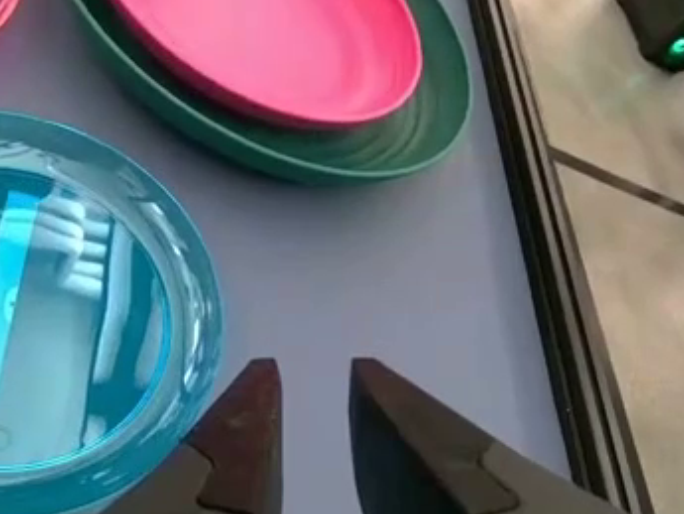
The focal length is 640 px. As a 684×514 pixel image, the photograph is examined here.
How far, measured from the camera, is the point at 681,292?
2205 mm

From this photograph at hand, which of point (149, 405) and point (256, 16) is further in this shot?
point (256, 16)

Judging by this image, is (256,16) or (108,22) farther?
(256,16)

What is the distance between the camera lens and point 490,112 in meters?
0.483

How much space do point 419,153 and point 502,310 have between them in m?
0.102

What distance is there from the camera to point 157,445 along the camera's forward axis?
0.740 ft

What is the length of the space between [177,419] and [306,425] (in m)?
0.063

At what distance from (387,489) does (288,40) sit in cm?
33.5

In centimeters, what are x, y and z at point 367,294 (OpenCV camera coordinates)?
(1.2, 1.9, 33.6)

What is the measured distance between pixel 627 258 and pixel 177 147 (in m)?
2.050

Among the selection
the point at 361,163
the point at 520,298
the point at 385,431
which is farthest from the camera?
the point at 520,298

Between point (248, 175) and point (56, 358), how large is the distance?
144 mm

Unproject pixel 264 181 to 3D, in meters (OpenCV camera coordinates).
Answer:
(-0.041, -0.039, 0.335)

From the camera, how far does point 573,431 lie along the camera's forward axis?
0.360 meters

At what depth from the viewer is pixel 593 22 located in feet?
9.914

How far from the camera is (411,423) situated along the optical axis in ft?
0.264

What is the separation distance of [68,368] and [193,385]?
0.158ft

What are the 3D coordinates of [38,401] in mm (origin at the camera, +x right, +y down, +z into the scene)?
(-107, 51, 212)

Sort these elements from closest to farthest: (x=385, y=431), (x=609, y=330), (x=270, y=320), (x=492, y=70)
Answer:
(x=385, y=431) → (x=270, y=320) → (x=492, y=70) → (x=609, y=330)

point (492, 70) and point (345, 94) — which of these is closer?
point (345, 94)

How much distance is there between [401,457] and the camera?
7.5 cm

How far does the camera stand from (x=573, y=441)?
0.357 meters

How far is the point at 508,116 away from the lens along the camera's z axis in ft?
1.539
